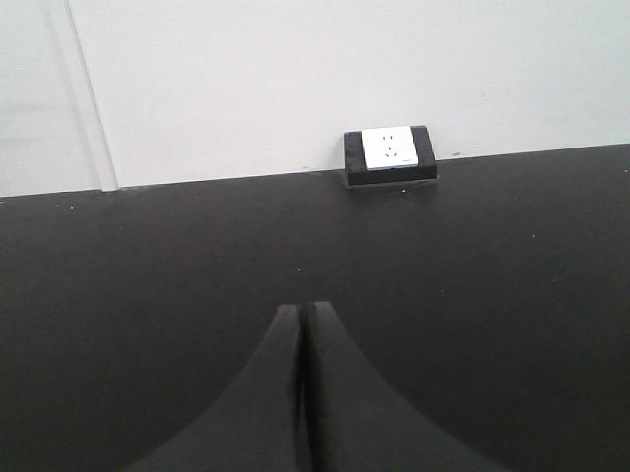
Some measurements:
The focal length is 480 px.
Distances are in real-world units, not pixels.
Between the spot at pixel (270, 278) and the spot at pixel (569, 157), the distance is 58.3cm.
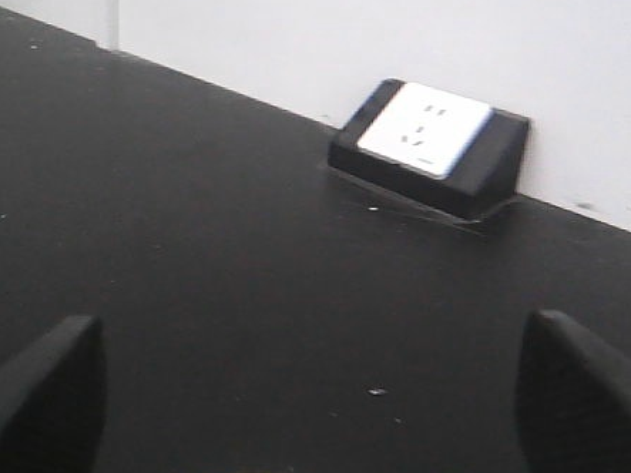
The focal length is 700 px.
Between the spot at pixel (29, 156) and the spot at pixel (210, 392), the distance is 33.2cm.
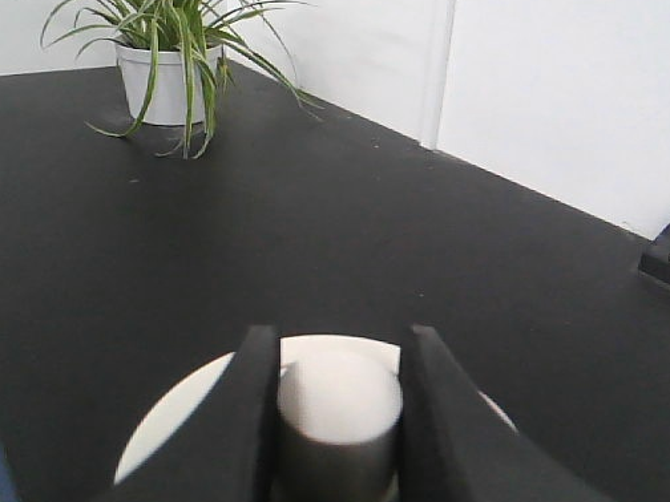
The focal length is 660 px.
Between the spot at pixel (499, 175) and the spot at pixel (19, 154), the distance is 71.4cm.
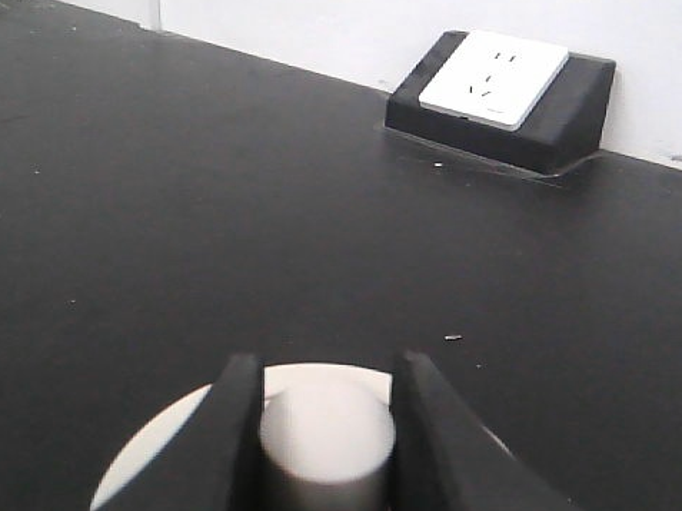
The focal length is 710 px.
Between the spot at pixel (203, 444) and the spot at pixel (346, 92), the distance is 60.0cm.
